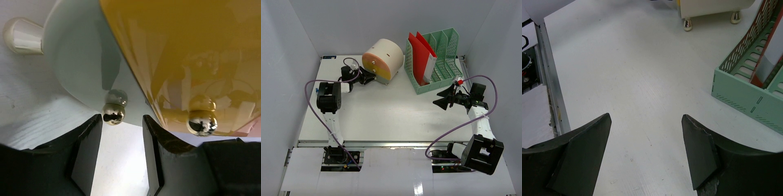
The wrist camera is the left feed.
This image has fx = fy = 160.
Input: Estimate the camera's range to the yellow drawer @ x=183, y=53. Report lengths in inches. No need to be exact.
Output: It's roughly 3 inches from the lens.
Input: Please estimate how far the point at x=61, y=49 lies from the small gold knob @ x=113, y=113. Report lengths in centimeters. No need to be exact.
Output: It's about 6 centimeters.
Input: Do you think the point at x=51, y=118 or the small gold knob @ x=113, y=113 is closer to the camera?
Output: The small gold knob @ x=113, y=113 is closest.
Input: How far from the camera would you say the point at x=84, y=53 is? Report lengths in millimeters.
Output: 80 millimeters or so.
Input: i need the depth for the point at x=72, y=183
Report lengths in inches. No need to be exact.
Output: Its depth is about 3 inches.
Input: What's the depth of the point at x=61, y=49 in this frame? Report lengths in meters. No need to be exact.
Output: It's about 0.08 meters away.
